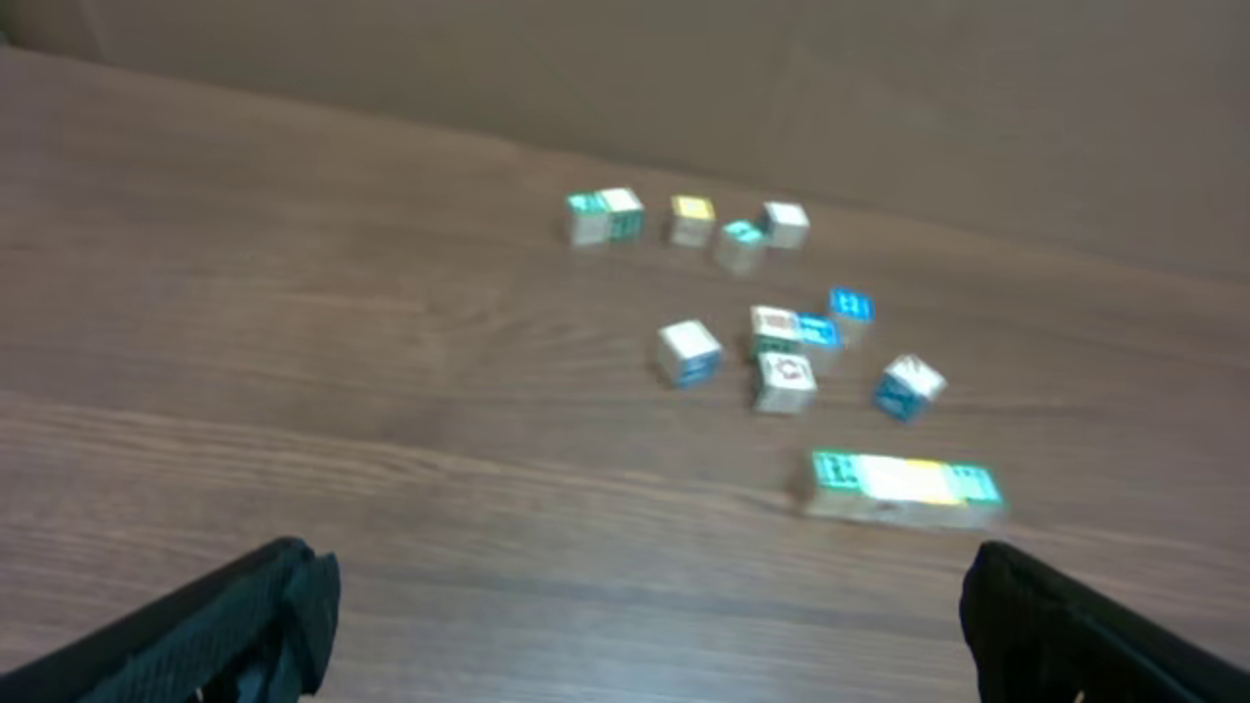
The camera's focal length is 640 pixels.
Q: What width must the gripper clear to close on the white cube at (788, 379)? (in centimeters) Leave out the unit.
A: 3.8
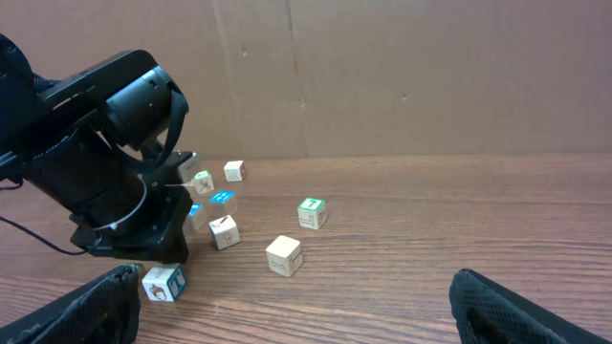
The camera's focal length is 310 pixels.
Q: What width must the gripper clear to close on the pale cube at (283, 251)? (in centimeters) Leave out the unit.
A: 4.6
